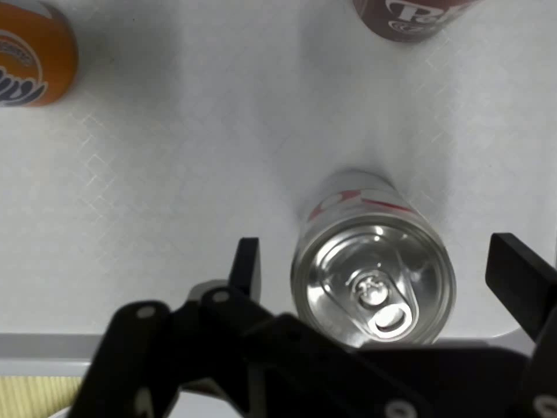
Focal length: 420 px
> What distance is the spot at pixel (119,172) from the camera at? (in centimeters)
about 24.9 centimeters
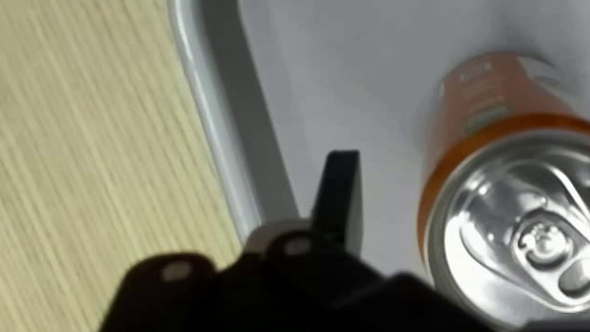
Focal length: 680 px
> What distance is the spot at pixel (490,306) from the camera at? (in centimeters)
about 15.7 centimeters
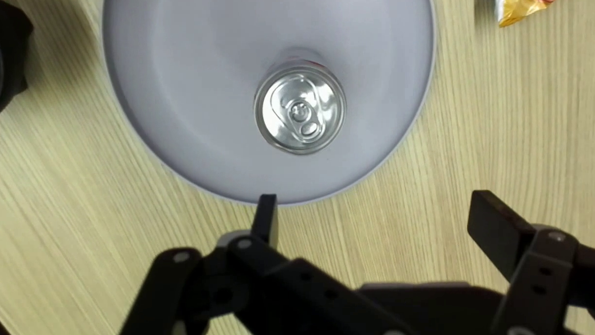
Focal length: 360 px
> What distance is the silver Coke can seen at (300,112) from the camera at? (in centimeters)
about 20.8 centimeters
